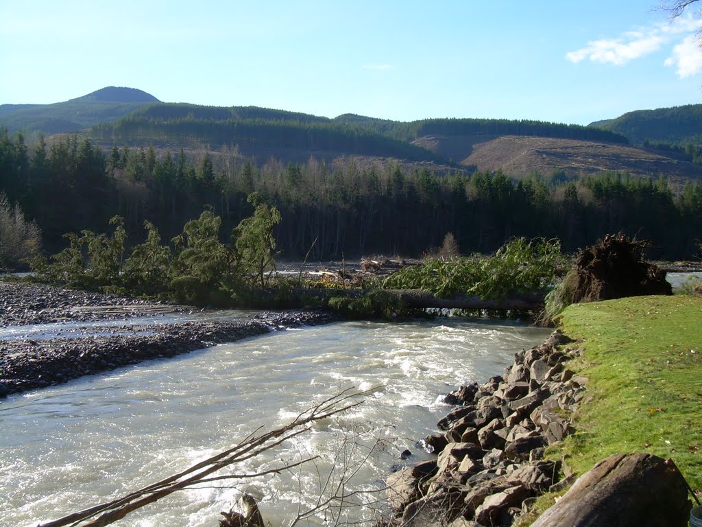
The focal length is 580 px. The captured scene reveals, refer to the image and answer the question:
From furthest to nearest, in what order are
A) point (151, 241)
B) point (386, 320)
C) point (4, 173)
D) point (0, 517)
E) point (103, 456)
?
point (4, 173), point (151, 241), point (386, 320), point (103, 456), point (0, 517)

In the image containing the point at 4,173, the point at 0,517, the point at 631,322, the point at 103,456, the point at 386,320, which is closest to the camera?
the point at 0,517

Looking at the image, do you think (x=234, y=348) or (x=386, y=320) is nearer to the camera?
(x=234, y=348)

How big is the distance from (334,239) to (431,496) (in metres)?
70.3

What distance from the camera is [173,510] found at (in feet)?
21.4

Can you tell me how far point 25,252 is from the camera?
46.8 meters

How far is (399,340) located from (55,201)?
191 ft

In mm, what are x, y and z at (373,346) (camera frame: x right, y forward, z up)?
(652, 16984, -2418)

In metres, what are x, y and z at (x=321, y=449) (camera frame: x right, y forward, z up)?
(-0.42, 8.24, -2.63)

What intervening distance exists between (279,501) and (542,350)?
689cm

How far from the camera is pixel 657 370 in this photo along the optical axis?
319 inches

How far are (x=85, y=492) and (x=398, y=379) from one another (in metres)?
6.95

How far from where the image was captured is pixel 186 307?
1009 inches

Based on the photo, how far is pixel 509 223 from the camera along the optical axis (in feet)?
262

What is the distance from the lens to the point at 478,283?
2312 centimetres

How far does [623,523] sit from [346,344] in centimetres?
1363

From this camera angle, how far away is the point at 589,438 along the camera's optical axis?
6195 mm

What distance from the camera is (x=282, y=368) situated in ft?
45.4

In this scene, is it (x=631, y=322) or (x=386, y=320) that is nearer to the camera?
(x=631, y=322)

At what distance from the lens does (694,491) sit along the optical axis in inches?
179

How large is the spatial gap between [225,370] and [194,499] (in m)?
6.97

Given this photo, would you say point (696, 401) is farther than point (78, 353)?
No

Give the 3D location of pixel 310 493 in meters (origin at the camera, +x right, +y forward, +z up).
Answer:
(-0.48, 6.88, -2.72)
